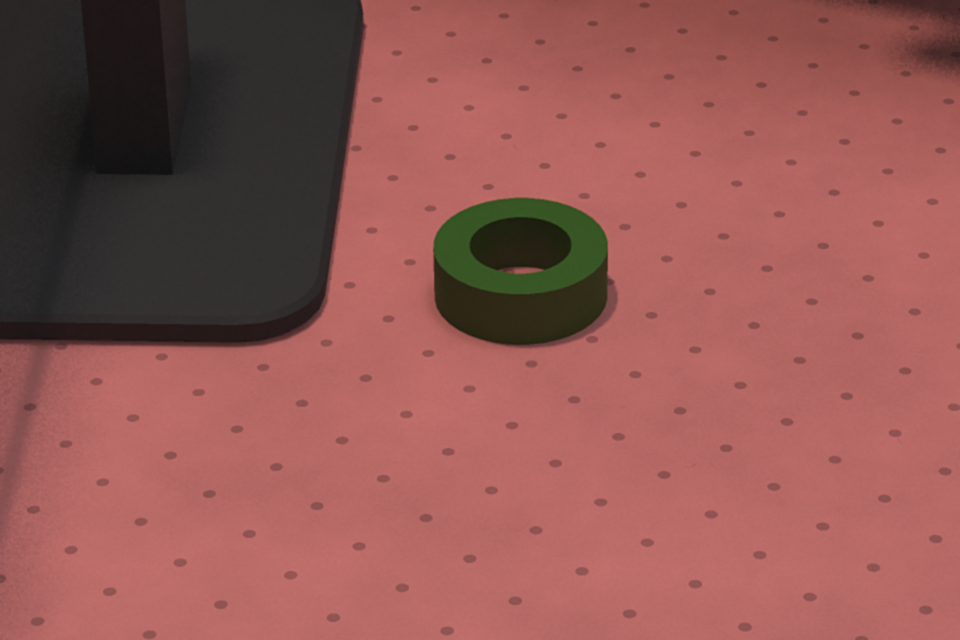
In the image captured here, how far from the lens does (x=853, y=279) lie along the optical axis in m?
1.08

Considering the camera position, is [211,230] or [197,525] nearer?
[197,525]

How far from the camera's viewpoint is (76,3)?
121.5cm

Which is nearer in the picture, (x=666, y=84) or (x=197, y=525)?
(x=197, y=525)

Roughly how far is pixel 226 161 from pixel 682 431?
7.86 inches

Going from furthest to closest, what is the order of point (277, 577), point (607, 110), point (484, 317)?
point (607, 110), point (484, 317), point (277, 577)

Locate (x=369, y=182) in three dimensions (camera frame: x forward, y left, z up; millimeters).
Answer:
(1134, 37, 46)

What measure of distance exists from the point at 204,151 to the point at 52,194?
54 mm

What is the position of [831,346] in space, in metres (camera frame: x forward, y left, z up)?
(1.053, -0.108, -0.008)

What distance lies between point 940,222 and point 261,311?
0.739 ft

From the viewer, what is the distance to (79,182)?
1.12m

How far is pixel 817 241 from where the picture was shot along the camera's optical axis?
3.612ft

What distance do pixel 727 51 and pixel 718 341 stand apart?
0.582ft

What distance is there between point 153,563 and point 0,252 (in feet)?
0.52

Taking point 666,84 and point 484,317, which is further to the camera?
point 666,84

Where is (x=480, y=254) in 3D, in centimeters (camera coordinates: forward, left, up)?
(108.1, 0.0, 2.1)

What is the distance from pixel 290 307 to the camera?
1.06 metres

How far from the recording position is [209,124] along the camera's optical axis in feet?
3.76

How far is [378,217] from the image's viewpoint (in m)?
1.12

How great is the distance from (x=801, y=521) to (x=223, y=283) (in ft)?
0.67

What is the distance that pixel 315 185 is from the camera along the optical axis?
111.4 cm

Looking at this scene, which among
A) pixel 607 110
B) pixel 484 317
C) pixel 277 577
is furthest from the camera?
pixel 607 110

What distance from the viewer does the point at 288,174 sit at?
112.0 centimetres
